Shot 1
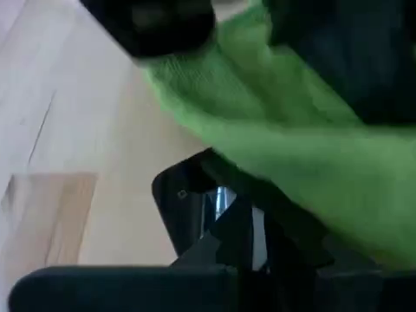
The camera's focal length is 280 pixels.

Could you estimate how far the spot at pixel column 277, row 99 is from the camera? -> The camera is 12.2cm from the spot at pixel column 277, row 99.
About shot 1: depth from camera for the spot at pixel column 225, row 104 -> The spot at pixel column 225, row 104 sits about 12.3cm away.
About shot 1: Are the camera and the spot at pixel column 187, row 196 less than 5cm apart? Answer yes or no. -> No.
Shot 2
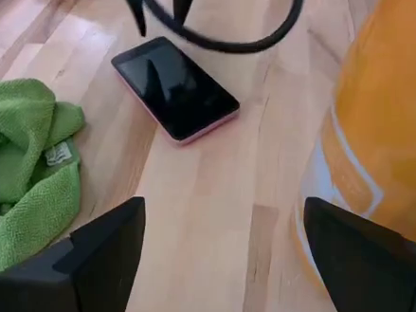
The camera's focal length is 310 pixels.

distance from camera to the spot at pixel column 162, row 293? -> Its depth is about 20.4cm.
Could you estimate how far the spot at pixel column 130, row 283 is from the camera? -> I'd estimate 9.0cm.
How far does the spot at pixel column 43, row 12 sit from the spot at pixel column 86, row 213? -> Estimated: 36.0cm.
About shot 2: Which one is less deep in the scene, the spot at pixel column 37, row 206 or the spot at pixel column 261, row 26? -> Looks like the spot at pixel column 37, row 206.
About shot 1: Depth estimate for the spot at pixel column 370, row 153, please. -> Close to 9.1cm.
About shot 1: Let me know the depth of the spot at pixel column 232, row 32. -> 14.3cm.
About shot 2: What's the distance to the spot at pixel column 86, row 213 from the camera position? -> I'd say 24.2cm.
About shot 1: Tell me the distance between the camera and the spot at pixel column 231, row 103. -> About 12.3cm.
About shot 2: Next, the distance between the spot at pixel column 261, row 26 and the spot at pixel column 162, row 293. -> About 32.9cm, straight-line.
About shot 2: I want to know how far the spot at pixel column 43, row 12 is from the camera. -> The depth is 44.3cm.
